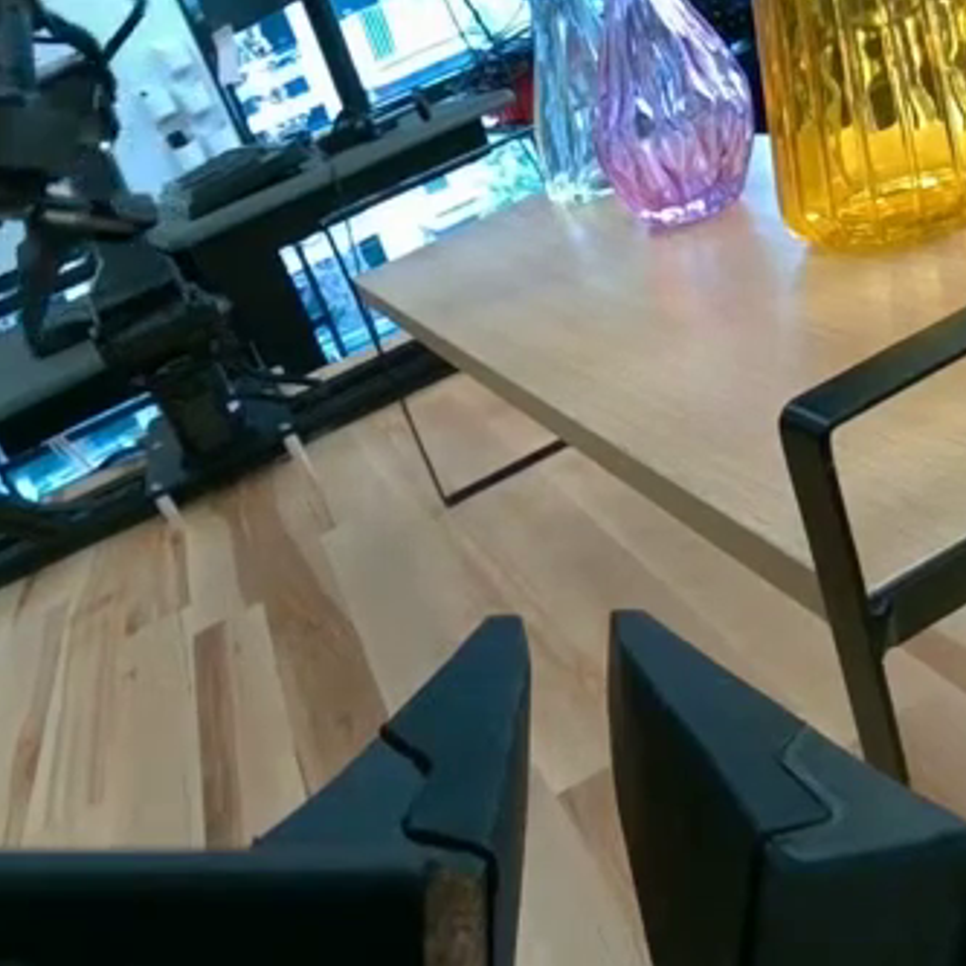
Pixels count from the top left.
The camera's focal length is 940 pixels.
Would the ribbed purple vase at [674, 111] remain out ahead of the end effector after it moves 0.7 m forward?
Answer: No.
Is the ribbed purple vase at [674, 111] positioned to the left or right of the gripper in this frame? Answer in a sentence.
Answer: Measured against the claw, the ribbed purple vase at [674, 111] lies right.
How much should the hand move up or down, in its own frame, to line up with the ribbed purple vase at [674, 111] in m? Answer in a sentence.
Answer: The up/down move of the end effector in its own frame that lines it up with the ribbed purple vase at [674, 111] is 0.066 m up.
